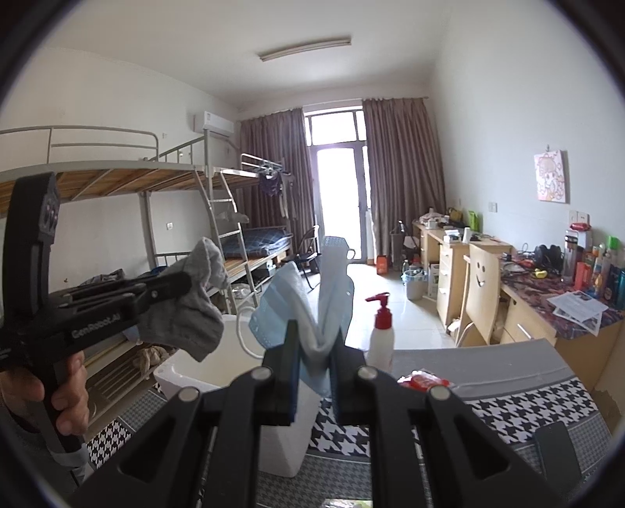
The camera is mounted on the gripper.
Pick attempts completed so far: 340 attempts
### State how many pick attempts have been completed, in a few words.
340 attempts

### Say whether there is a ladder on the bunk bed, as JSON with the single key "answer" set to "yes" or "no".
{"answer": "yes"}

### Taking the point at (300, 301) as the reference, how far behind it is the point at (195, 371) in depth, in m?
Approx. 0.17 metres.

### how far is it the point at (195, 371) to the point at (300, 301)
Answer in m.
Approx. 0.27 metres.

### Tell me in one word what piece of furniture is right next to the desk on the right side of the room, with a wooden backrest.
chair

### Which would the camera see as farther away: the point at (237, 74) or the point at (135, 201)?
The point at (237, 74).

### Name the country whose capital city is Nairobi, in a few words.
Kenya

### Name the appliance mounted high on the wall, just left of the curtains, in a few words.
air conditioner

